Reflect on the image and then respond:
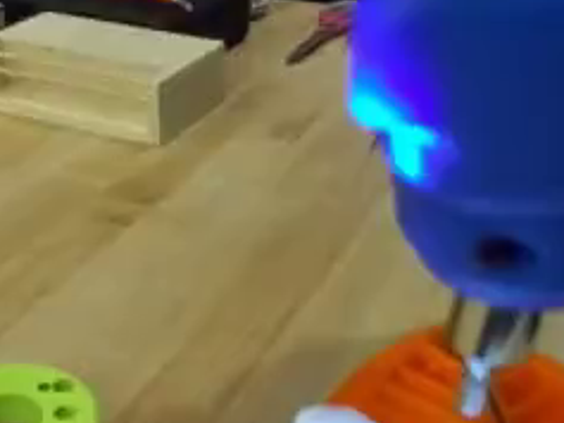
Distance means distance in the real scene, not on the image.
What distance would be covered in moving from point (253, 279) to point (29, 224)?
160 mm

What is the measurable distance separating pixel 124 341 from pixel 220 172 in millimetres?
210

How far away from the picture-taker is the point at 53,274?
51.5cm

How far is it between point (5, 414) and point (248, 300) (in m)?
0.159

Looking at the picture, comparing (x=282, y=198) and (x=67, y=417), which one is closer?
(x=67, y=417)

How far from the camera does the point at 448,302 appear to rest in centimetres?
50.5

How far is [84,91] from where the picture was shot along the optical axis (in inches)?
27.86

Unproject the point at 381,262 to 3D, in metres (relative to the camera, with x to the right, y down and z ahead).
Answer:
(0.062, 0.032, 0.540)

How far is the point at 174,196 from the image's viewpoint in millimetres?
610

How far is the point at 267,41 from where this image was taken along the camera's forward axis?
916mm

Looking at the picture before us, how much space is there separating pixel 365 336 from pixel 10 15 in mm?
514

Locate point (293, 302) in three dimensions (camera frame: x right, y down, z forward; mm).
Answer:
(7, 53, 499)

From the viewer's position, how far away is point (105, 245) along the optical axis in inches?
21.57

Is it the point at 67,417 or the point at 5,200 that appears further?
the point at 5,200

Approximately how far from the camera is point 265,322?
0.482 metres

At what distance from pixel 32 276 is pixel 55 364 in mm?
88

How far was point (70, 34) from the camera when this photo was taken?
74.9cm

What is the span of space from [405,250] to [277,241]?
0.082 m

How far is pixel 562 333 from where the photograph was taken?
482 mm

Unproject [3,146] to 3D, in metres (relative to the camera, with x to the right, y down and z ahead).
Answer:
(-0.216, -0.050, 0.673)
